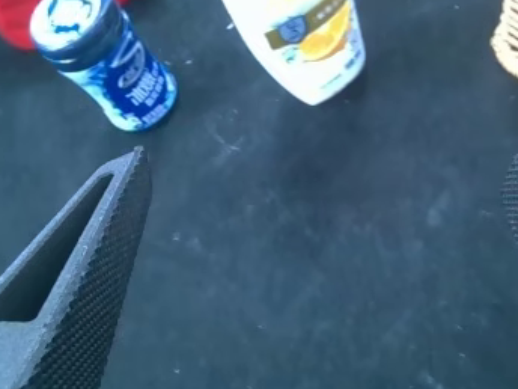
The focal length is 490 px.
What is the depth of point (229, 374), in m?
0.23
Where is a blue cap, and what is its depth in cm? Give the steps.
Pixel: (77, 20)
Opposite edges: (36, 46), (118, 5)
Size in the image = √((118 − 36)² + (46 − 5)²) = 92 px
Real size ≈ 4.7 cm
Depth = focal length × real size ÷ size in the image = 490 × 4.7 ÷ 92 = 25.0 cm
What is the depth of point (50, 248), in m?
0.09
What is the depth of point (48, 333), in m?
0.08
